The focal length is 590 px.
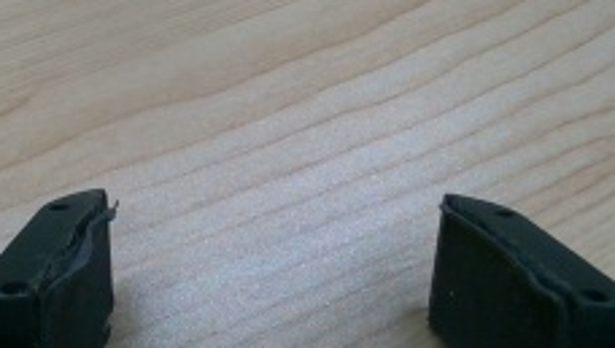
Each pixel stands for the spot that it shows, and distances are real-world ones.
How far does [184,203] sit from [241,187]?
0.012 m

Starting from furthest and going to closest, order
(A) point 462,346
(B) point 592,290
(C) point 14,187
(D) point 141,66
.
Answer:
1. (D) point 141,66
2. (C) point 14,187
3. (A) point 462,346
4. (B) point 592,290

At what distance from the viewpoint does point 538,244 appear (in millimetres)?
80

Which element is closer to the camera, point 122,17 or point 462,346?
point 462,346

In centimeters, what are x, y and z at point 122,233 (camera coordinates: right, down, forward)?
(-3.6, 1.2, 11.0)

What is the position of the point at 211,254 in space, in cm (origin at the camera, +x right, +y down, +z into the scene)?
(-1.8, 1.5, 11.0)

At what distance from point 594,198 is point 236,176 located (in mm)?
75

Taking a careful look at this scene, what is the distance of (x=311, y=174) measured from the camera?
4.94 inches

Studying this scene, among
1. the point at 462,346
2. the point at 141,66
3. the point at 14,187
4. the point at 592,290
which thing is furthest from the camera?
the point at 141,66

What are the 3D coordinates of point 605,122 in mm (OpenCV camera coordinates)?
(67, -11, 145)

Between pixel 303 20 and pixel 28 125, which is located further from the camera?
pixel 303 20

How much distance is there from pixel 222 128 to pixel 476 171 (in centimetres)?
5.5

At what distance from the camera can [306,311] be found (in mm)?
106

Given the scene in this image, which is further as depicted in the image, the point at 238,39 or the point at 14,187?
the point at 238,39

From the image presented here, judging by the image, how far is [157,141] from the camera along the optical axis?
0.125 m

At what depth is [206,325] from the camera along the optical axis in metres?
0.102

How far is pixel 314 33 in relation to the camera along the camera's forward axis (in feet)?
0.499

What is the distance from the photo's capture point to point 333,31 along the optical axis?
154mm

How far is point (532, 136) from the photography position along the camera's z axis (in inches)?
5.51

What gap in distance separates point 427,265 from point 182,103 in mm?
64

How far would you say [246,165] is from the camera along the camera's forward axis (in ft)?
0.408

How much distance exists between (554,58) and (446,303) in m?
0.087

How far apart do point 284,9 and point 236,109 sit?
0.038 metres
